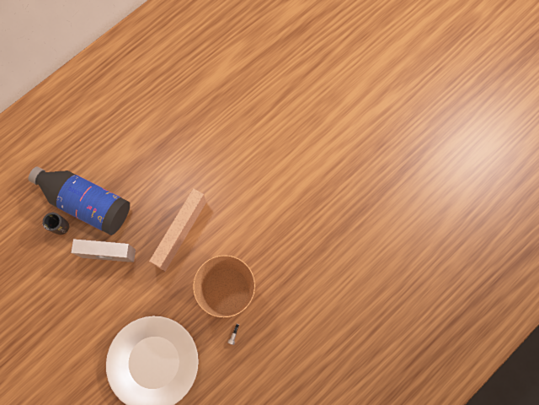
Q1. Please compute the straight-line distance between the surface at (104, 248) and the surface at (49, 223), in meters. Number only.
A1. 0.124

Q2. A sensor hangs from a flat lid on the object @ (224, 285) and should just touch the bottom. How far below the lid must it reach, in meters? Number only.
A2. 0.095

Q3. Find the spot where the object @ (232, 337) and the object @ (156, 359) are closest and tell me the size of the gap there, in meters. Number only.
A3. 0.054

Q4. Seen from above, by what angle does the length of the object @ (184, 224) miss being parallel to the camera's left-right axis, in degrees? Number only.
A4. 61

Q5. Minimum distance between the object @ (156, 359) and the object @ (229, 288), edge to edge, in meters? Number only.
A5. 0.053

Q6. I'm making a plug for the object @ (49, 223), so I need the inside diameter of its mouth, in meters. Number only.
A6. 0.026

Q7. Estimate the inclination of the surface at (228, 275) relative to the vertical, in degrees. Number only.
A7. 90

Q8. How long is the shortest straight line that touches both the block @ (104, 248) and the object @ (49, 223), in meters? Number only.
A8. 0.038

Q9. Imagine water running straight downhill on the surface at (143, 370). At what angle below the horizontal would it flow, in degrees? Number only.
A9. 0

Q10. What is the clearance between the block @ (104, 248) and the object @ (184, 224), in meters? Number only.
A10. 0.038

